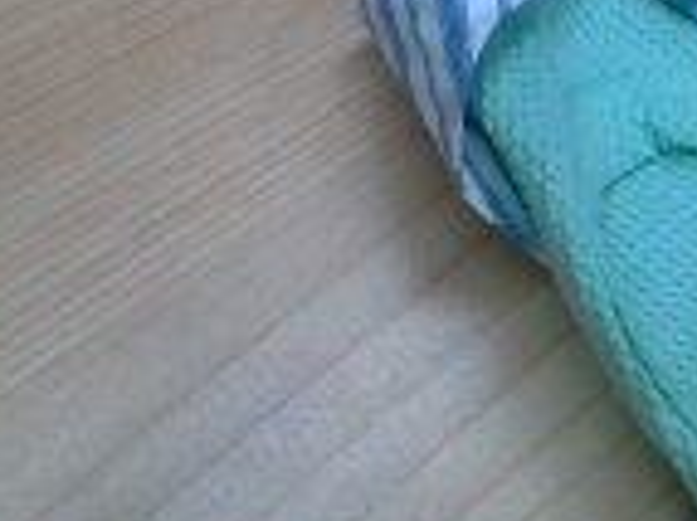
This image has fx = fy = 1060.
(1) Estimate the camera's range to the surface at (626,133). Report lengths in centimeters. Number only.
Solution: 17.5
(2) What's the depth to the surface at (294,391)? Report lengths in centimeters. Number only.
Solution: 16.5
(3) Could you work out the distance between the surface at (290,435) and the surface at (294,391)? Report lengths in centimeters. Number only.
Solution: 0.7
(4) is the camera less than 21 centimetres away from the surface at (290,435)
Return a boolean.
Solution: True
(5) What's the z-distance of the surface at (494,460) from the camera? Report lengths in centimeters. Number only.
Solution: 16.3
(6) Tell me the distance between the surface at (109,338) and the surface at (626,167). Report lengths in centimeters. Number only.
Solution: 8.6
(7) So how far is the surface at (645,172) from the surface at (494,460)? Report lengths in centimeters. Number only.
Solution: 5.2
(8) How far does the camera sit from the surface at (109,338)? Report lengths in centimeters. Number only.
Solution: 16.6
